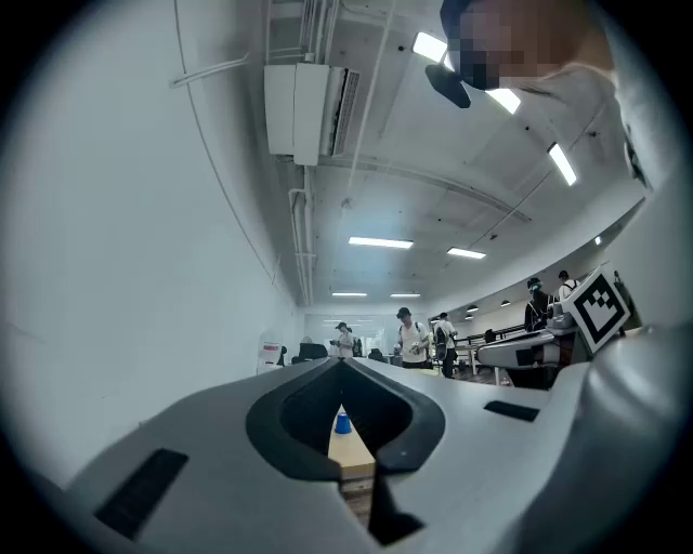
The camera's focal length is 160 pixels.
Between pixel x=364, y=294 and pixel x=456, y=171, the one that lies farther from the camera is pixel x=364, y=294.
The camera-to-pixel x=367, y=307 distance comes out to 5.96 metres.
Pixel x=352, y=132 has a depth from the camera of 1.65 metres.
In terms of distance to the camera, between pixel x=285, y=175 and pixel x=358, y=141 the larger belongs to pixel x=285, y=175.
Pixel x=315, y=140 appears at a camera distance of 1.31 metres.
